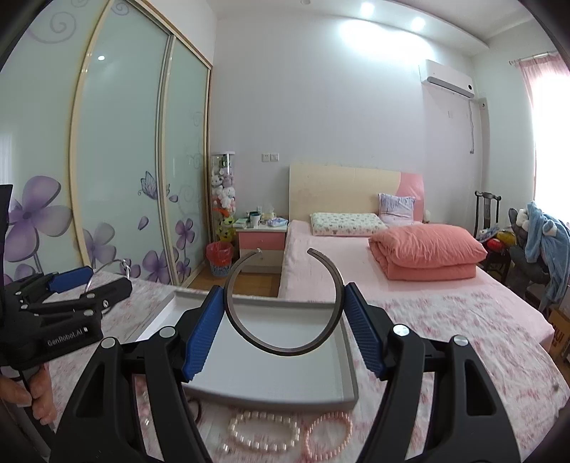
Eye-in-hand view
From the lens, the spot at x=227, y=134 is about 2133 millimeters away.
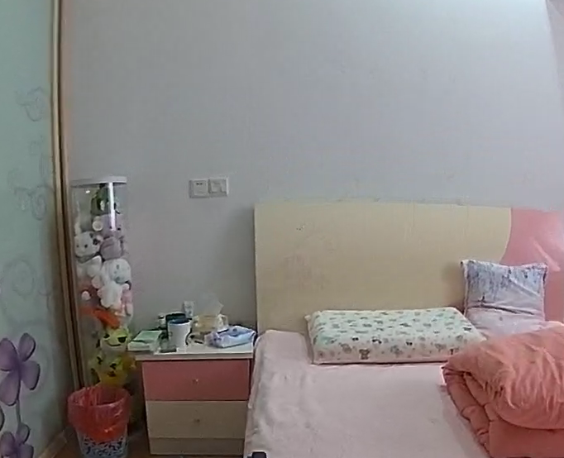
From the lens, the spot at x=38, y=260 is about 1986 millimeters away.
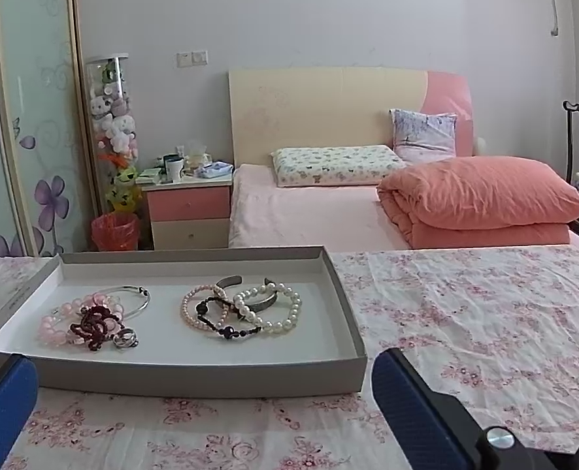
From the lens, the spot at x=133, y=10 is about 1961 millimeters away.
